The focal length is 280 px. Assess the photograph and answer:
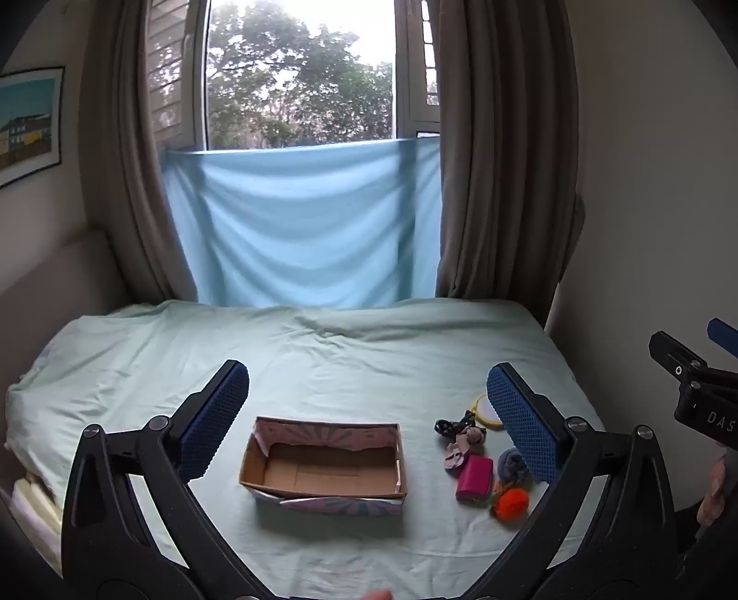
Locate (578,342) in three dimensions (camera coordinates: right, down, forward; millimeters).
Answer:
(842, 227, 896)

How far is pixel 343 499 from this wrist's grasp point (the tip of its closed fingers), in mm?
449

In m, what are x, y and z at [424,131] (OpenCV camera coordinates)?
(0.224, -0.616, 1.007)

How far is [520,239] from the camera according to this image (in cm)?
105.8

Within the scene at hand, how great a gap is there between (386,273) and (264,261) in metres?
0.539

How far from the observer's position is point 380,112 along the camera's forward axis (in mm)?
1014

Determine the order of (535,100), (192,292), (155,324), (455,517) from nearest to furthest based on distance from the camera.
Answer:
(455,517)
(535,100)
(155,324)
(192,292)

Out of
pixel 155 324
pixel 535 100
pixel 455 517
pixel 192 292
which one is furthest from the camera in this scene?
pixel 192 292

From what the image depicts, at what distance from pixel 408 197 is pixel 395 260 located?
10.68 inches

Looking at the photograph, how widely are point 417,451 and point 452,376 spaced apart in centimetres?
28.6

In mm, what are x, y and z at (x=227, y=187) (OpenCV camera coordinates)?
(-602, -419, 1057)

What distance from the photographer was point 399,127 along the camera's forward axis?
1015 millimetres

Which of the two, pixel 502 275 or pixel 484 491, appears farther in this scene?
pixel 502 275

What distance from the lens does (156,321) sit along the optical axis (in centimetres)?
100.8

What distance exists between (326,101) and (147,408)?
4.314ft

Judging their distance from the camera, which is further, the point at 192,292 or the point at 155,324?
the point at 192,292

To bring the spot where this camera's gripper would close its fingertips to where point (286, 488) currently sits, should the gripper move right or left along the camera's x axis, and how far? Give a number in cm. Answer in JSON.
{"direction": "left", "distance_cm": 18.3}

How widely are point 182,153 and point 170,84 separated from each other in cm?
43.5

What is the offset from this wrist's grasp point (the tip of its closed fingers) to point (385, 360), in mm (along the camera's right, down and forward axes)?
(53, 204, 756)

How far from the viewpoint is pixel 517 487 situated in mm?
447

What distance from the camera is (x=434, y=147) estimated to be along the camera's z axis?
1.003 meters

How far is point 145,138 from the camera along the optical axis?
80.2 centimetres

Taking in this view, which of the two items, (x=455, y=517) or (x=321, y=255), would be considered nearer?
(x=455, y=517)

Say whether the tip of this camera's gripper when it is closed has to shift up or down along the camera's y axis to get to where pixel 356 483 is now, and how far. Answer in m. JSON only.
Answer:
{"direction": "down", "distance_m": 0.405}

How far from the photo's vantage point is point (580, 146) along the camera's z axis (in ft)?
2.680

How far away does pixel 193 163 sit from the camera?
101.2 cm

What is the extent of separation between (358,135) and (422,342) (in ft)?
2.783
